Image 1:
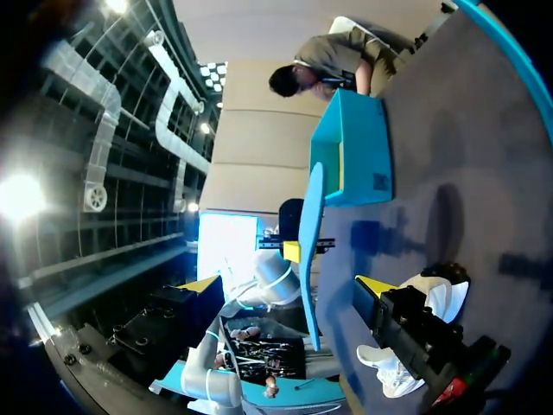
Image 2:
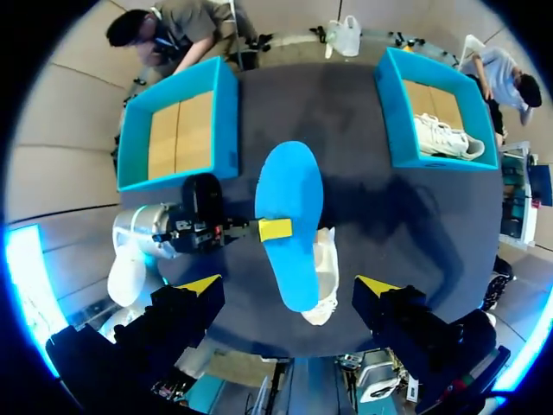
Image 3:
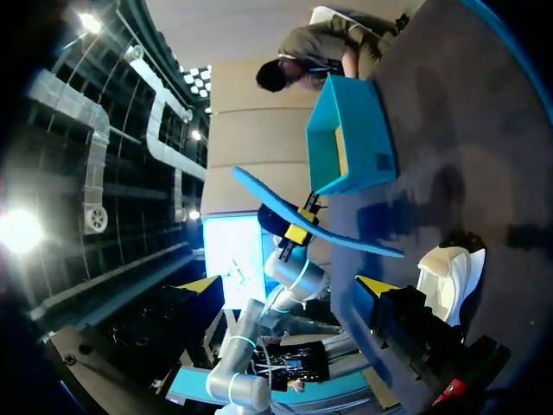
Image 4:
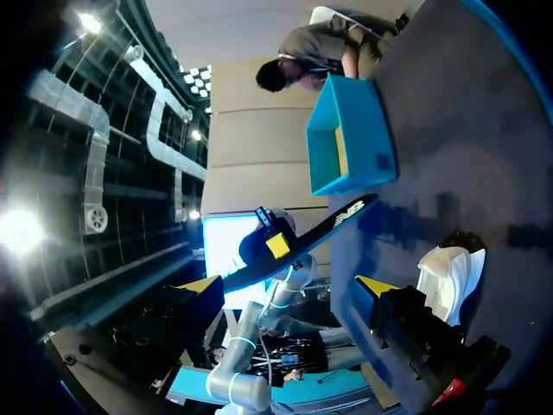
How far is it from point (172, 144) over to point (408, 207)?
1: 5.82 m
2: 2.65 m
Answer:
1: 5.82 m
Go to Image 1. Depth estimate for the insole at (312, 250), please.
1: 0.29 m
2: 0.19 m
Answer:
2: 0.19 m
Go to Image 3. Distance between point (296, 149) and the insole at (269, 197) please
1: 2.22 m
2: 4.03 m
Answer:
1: 2.22 m
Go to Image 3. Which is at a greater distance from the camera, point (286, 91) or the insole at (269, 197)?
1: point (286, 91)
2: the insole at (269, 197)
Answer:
1: point (286, 91)
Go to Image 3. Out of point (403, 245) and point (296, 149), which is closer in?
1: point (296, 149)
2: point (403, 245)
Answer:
2: point (403, 245)
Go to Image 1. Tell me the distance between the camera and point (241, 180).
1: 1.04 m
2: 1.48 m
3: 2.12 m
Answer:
3: 2.12 m
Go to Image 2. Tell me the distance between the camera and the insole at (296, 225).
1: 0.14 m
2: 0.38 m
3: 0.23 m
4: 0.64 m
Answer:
3: 0.23 m
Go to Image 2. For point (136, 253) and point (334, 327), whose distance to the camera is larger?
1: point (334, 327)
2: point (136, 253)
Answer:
1: point (334, 327)
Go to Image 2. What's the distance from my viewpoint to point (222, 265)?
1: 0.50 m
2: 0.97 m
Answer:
1: 0.50 m
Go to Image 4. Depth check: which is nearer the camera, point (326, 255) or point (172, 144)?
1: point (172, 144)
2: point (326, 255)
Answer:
2: point (326, 255)
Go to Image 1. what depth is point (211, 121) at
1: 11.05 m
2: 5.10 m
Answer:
2: 5.10 m
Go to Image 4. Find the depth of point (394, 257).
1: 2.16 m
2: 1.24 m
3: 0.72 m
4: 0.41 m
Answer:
4: 0.41 m
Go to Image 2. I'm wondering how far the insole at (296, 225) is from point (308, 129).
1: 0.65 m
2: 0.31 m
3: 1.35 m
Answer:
2: 0.31 m
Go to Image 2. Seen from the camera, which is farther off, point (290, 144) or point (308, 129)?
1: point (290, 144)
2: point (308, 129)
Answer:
2: point (308, 129)
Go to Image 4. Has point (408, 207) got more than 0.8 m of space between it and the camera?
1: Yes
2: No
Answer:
2: No
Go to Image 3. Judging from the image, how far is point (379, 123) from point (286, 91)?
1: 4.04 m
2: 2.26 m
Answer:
2: 2.26 m
